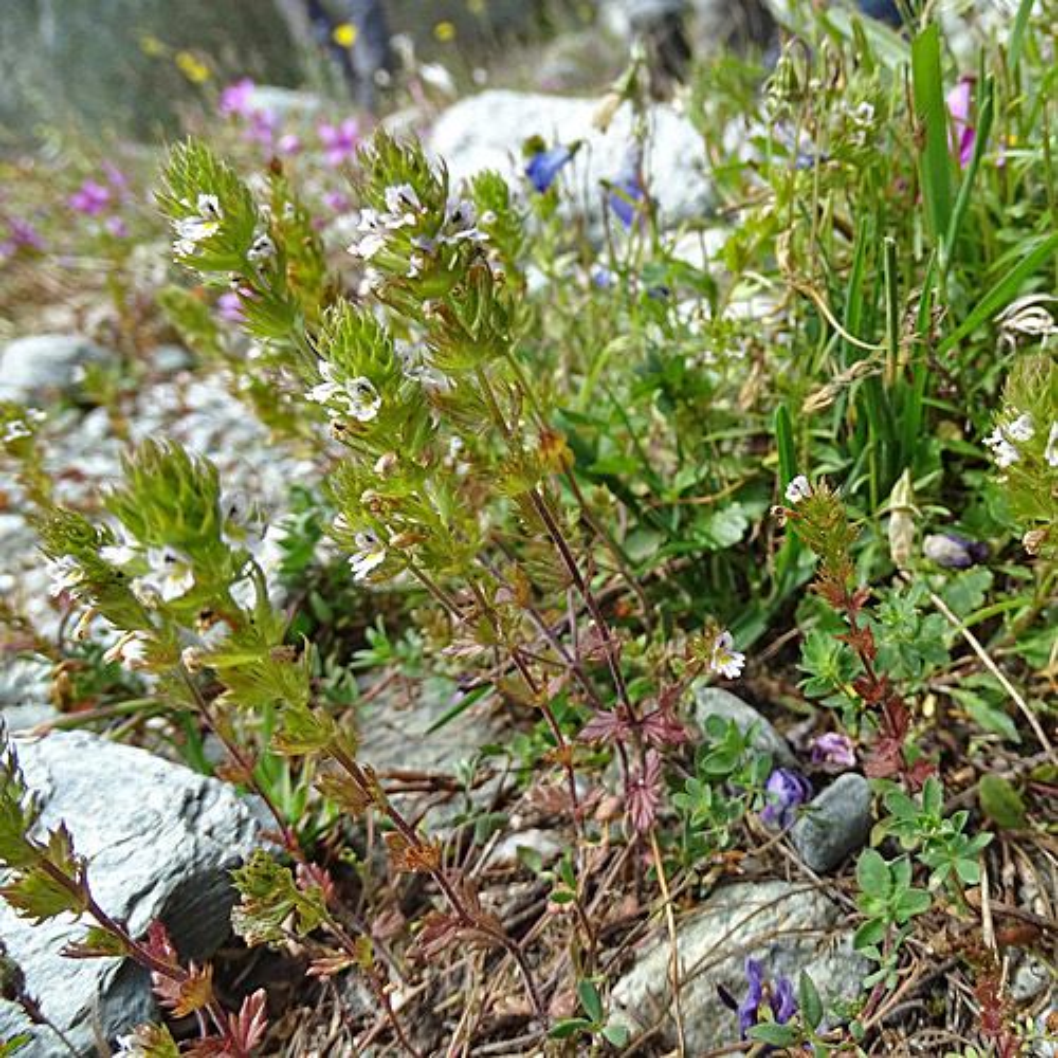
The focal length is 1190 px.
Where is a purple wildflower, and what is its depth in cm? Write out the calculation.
Position in the image: (627, 187)
Opposite edges: (621, 221), (635, 144)
Size in the image = √((635 − 621)² + (221 − 144)²) = 78 px
Real size ≈ 2.8 cm
Distance from the camera = focal length × real size / size in the image = 1190 × 2.8 / 78 = 42.7 cm
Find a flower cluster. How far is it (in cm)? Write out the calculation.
Position in the image: (422, 227)
Opposite edges: (350, 246), (487, 219)
Size in the image = √((487 − 350)² + (246 − 219)²) = 140 px
Real size ≈ 2.9 cm
Distance from the camera = focal length × real size / size in the image = 1190 × 2.9 / 140 = 24.6 cm
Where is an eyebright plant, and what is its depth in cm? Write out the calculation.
Position in the image: (860, 635)
Opposite edges: (803, 477), (915, 786)
Size in the image = √((915 − 803)² + (786 − 477)²) = 329 px
Real size ≈ 7.4 cm
Distance from the camera = focal length × real size / size in the image = 1190 × 7.4 / 329 = 26.8 cm
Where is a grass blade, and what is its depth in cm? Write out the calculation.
Position in the image: (934, 130)
Opposite edges: (925, 28), (940, 240)
Size in the image = √((940 − 925)² + (240 − 28)²) = 213 px
Real size ≈ 5.9 cm
Distance from the camera = focal length × real size / size in the image = 1190 × 5.9 / 213 = 33.0 cm
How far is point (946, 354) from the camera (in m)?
0.342
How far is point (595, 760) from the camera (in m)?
0.333
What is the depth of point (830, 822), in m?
0.296
